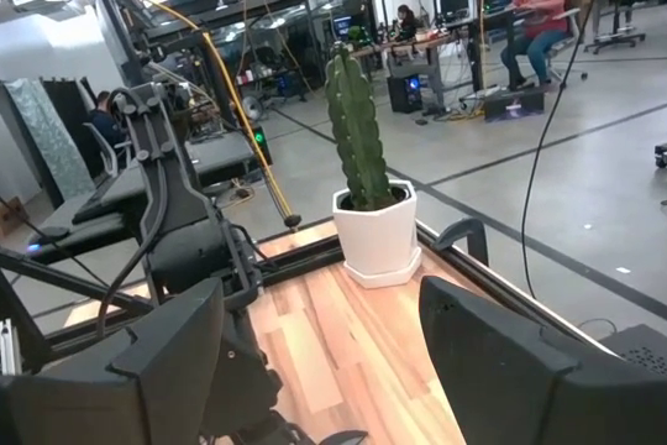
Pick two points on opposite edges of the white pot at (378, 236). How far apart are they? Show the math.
Real size: about 11.9 cm
Edges: (340, 239), (416, 230)
Size in the image = sqrt((416 - 340)^2 + (239 - 230)^2) = 77 px
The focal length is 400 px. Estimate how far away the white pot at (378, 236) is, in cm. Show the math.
Depth = focal length * real size / size in the image = 400 * 11.9 / 77 = 61.8 cm
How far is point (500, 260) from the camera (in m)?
2.023
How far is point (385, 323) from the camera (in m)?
0.574
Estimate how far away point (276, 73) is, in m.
5.961
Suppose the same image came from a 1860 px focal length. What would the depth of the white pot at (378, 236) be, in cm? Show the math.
Depth = focal length * real size / size in the image = 1860 * 11.9 / 77 = 287.5 cm
